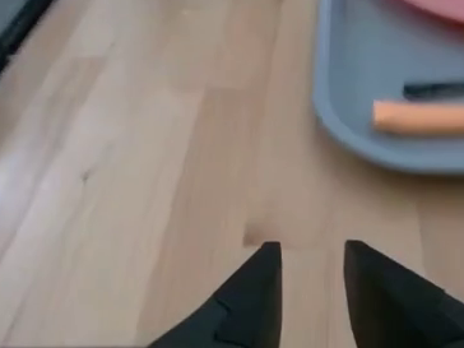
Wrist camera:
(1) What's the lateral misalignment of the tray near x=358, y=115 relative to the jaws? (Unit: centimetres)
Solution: Right 4.2 centimetres
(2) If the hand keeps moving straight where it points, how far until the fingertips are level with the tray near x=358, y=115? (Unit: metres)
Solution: ~0.184 metres
